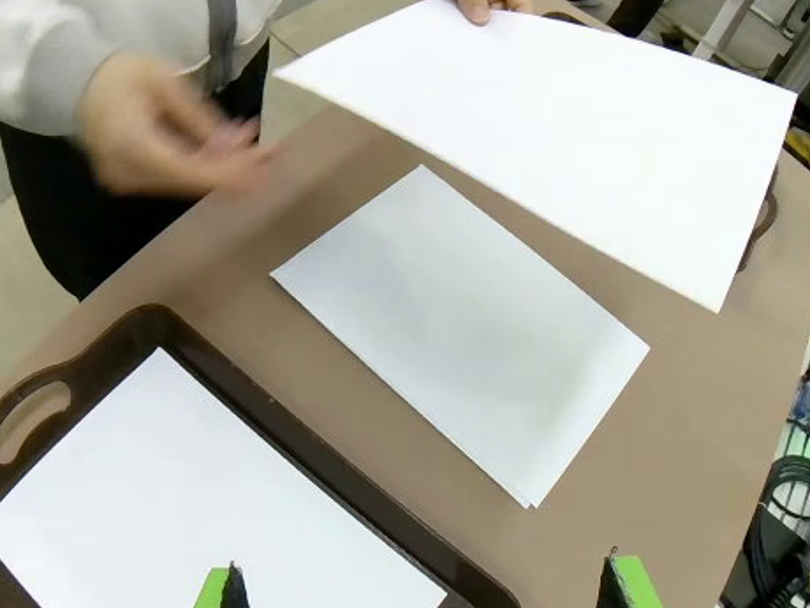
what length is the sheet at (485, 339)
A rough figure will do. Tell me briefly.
0.30 metres or so.

